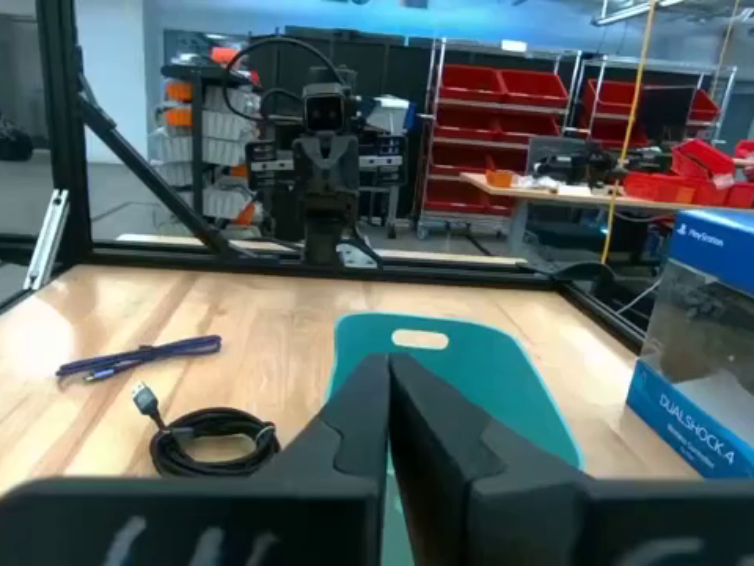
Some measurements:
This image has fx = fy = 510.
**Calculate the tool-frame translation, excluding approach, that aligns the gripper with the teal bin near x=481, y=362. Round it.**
right by 11 centimetres, down by 15 centimetres

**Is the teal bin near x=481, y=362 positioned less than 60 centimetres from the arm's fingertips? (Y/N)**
Y

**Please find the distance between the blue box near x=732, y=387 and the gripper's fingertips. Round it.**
approx. 39 centimetres

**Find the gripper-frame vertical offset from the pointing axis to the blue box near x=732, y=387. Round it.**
down by 14 centimetres

